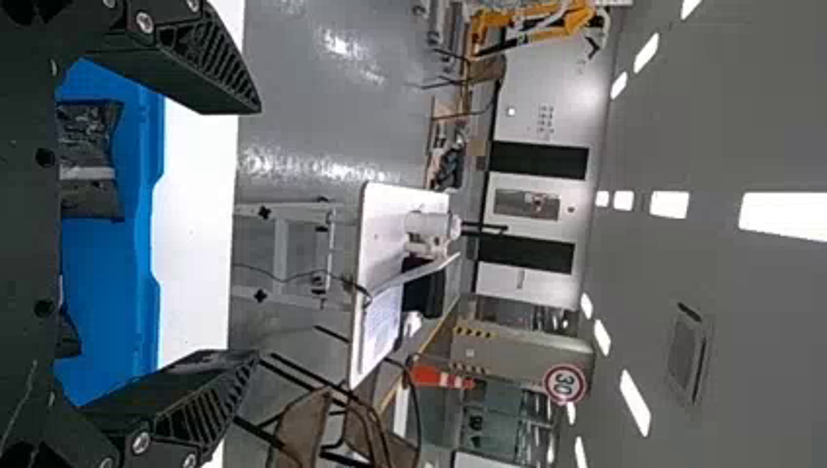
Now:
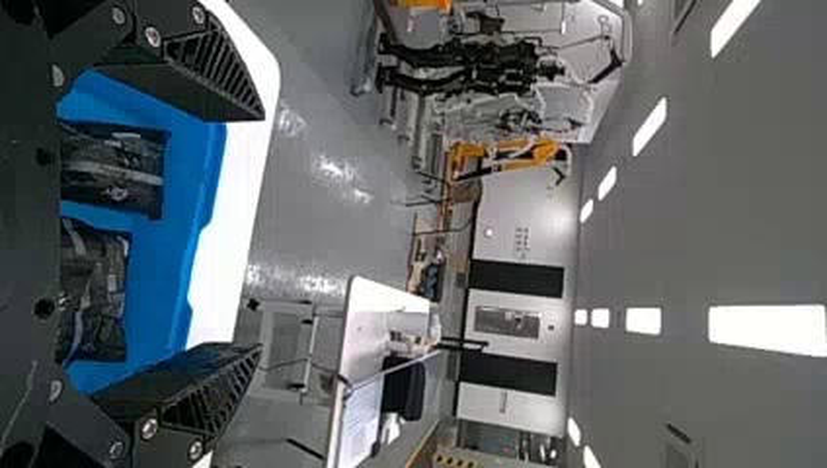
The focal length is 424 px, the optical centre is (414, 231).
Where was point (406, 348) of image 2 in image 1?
[425, 249]
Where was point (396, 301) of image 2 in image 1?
[414, 200]
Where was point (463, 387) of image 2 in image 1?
[482, 266]
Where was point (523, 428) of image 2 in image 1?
[538, 302]
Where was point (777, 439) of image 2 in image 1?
[790, 322]
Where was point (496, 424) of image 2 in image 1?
[512, 299]
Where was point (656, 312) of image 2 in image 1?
[684, 197]
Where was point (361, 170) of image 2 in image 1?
[372, 49]
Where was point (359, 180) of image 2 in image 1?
[370, 60]
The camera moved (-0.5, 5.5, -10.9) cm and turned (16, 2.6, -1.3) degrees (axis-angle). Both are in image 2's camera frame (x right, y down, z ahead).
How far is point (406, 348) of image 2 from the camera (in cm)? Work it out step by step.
Match in image 1: (425, 249)
Lens distortion: small
Without the rotation = (425, 249) rotated by (-16, -2.6, 1.3) degrees = (404, 372)
Parallax in y = 372 − 348 = 24 px
Pixels from centre = 372 − 231 = 141 px
Depth = (focal length × move down − pixels from centre × move ahead) ÷ parallax = (424 × 5.5 − 141 × (-10.9)) ÷ 24 = (2332 − (-1536.9)) ÷ 24 = 3868.9 ÷ 24 = 161.2 cm
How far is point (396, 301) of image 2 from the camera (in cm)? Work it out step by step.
Match in image 1: (414, 200)
Lens distortion: small
Without the rotation = (414, 200) rotated by (-16, -2.6, 1.3) degrees = (394, 320)
Parallax in y = 320 − 301 = 19 px
Pixels from centre = 320 − 231 = 89 px
Depth = (focal length × move down − pixels from centre × move ahead) ÷ parallax = (424 × 5.5 − 89 × (-10.9)) ÷ 19 = (2332 − (-970.1)) ÷ 19 = 3302.1 ÷ 19 = 173.8 cm
